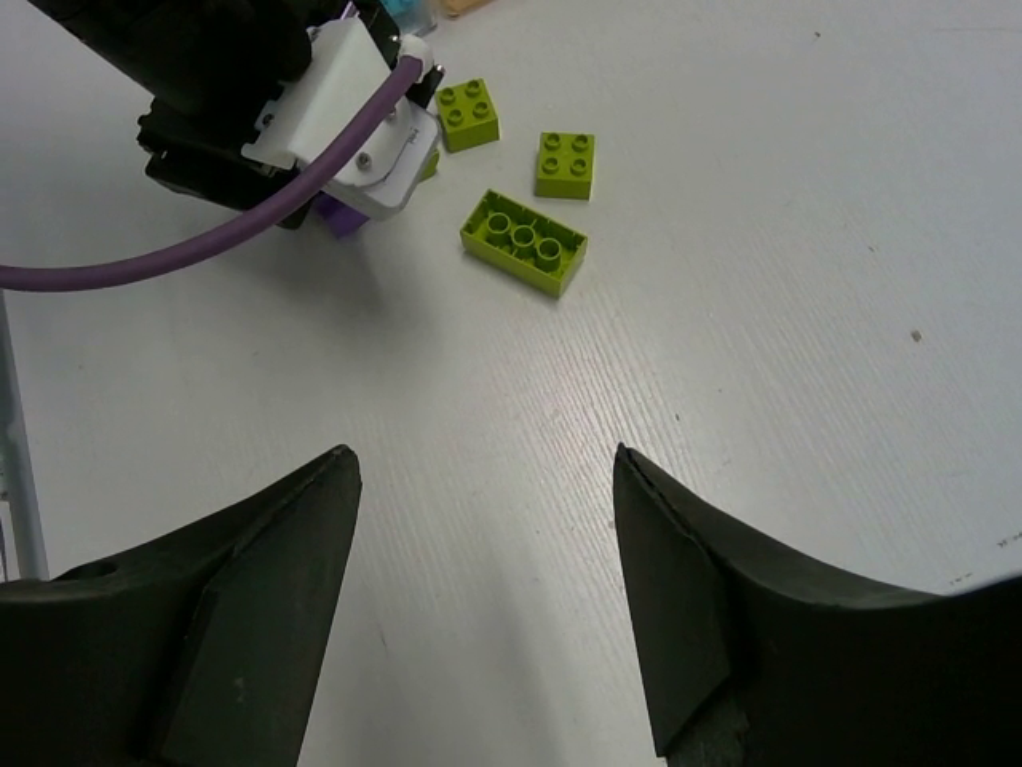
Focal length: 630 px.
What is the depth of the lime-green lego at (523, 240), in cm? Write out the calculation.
Actual size ≈ 3.6 cm
Opposite edges: (508, 272), (537, 213)
Apparent size = √((537 - 508)² + (272 - 213)²) = 66 px
Depth = focal length · actual size / apparent size = 630 · 3.6 / 66 = 34.4 cm
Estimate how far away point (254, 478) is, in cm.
33.4
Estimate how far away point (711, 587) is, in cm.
8.0
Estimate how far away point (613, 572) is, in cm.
31.4
